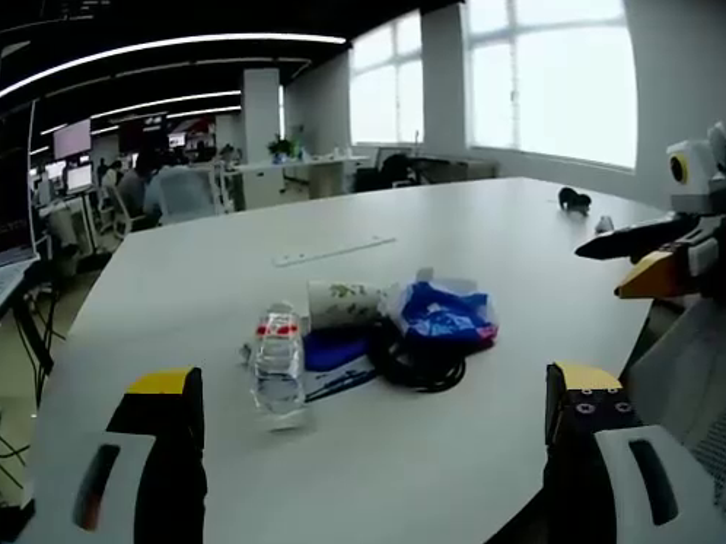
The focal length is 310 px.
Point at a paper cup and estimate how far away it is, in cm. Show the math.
Pixel: (338, 304)
Edges: (309, 304), (378, 304)
Size in pixels = 378 - 309 = 69 px
Physical size ≈ 8.2 cm
Distance = focal length * physical size / size in pixels = 310 * 8.2 / 69 = 36.8 cm
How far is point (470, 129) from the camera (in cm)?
289.3
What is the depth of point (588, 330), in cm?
34.9
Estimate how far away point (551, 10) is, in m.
1.732
